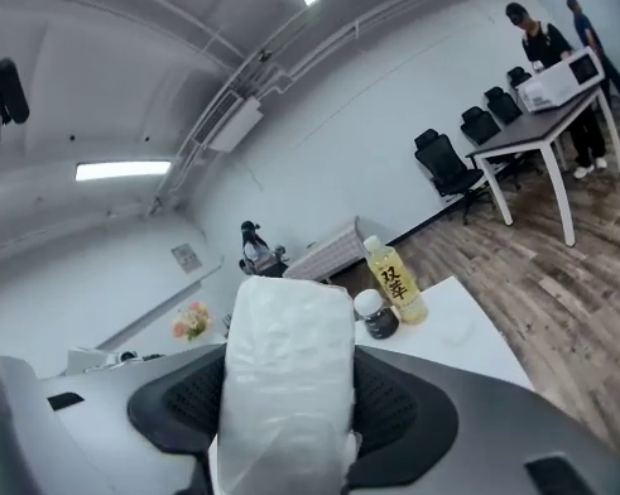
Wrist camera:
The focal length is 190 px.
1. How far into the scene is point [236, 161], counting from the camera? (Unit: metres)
2.93 metres
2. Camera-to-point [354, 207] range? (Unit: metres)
2.74 metres
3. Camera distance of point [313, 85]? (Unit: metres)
2.29 metres
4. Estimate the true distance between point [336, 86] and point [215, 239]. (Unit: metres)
3.36 metres
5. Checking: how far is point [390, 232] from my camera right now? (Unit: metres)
2.73 metres
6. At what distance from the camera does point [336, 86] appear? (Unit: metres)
2.24 metres
